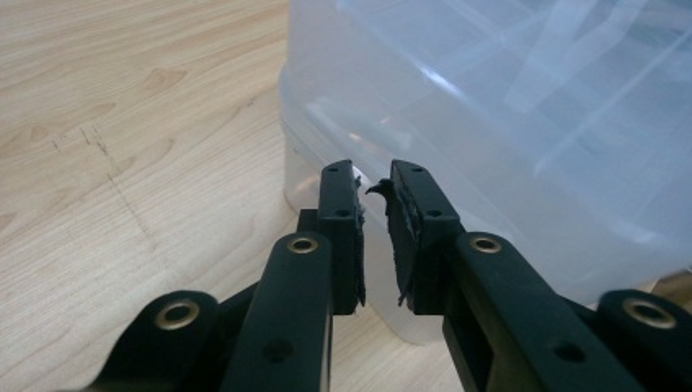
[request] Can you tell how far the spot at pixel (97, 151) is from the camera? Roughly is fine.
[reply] 28 cm.
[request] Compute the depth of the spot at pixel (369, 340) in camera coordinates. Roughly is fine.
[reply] 25 cm.
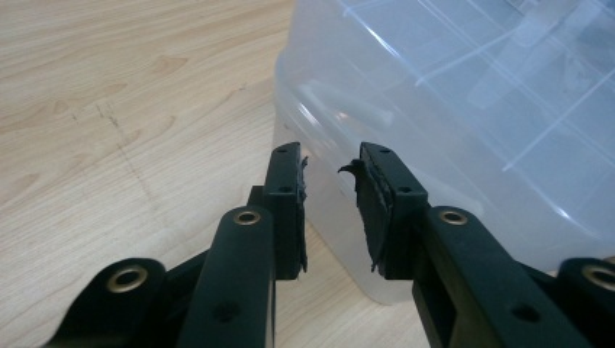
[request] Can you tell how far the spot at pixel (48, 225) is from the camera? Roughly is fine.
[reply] 24 cm.
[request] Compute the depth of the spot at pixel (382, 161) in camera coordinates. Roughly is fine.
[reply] 10 cm.
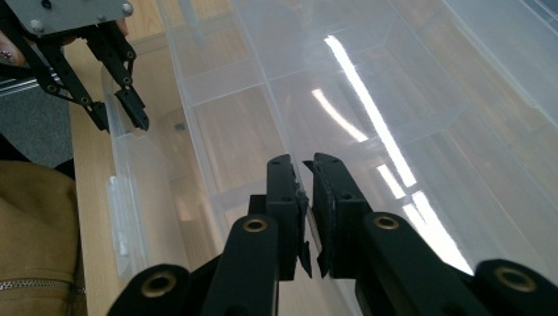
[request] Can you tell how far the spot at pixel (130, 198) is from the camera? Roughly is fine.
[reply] 22 cm.
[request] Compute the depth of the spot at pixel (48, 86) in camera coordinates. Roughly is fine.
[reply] 23 cm.
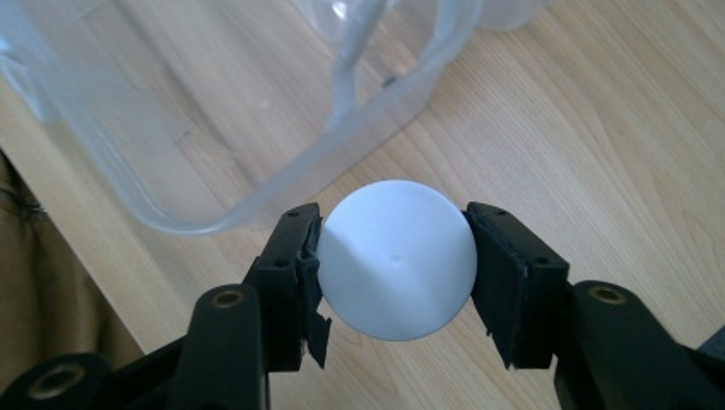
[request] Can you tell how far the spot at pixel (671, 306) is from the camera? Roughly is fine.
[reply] 25 cm.
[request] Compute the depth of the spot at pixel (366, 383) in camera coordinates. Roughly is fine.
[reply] 25 cm.
